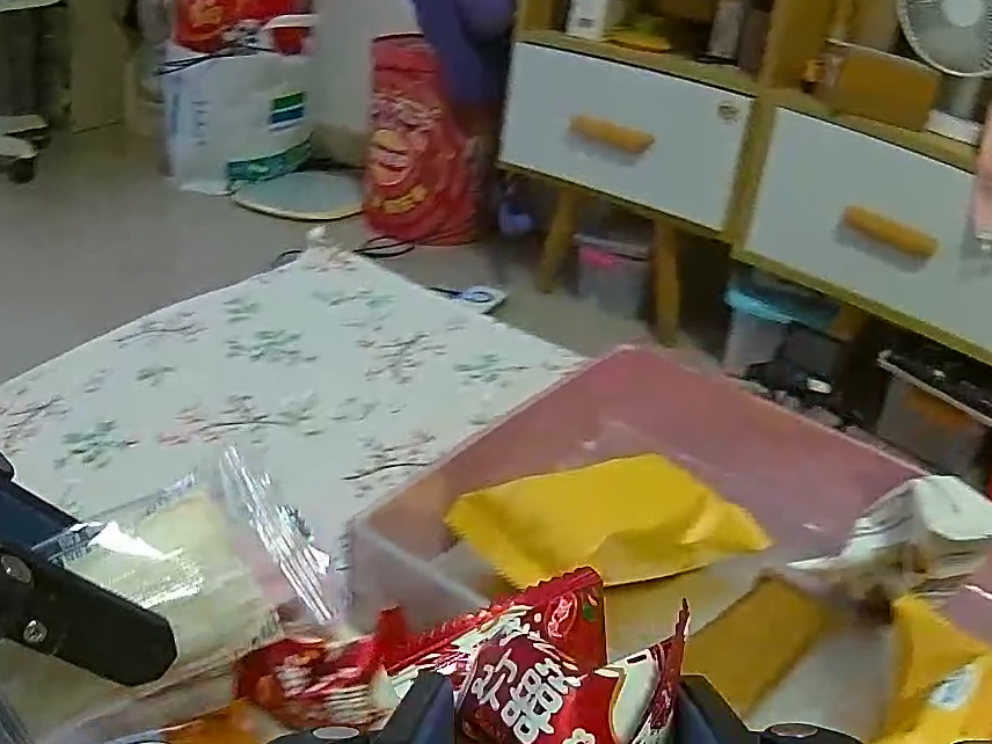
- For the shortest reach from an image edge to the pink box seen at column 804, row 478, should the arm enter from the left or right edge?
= right
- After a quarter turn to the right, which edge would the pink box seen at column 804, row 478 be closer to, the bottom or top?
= bottom
